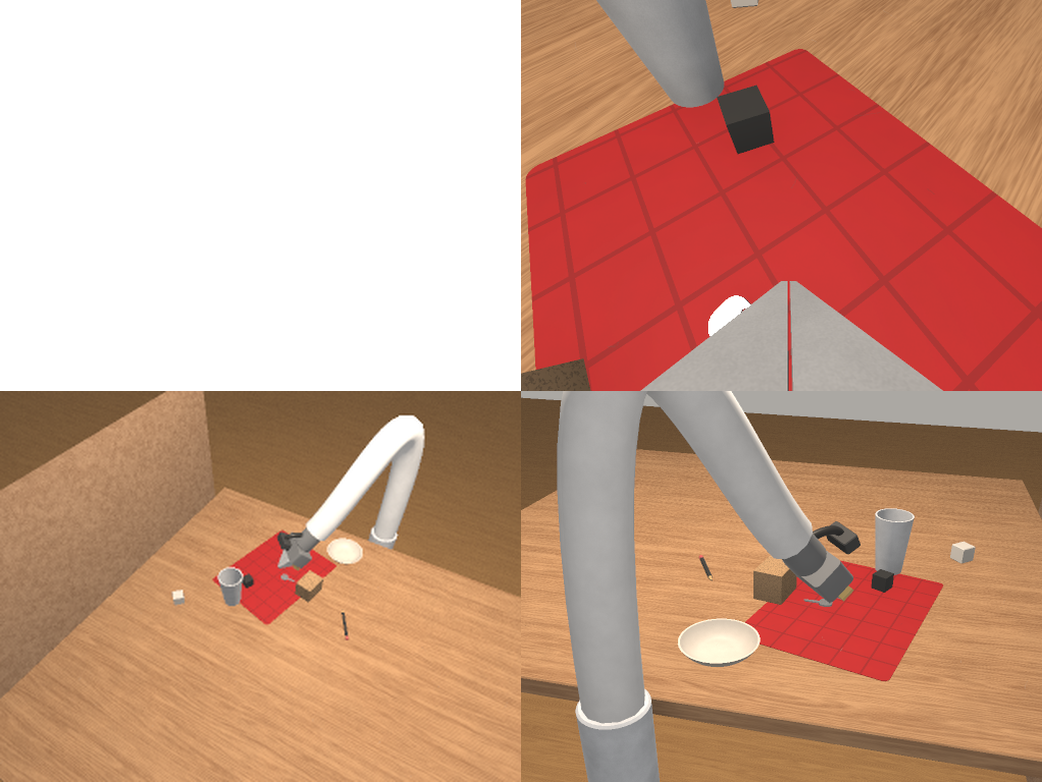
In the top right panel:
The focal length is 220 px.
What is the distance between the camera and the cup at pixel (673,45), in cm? 13cm.
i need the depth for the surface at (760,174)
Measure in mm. 144mm.
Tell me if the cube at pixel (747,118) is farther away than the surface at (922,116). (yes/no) No.
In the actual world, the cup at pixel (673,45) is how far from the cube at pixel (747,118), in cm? 7cm.
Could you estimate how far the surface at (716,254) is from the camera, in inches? 5in.
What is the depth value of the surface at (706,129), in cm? 17cm.
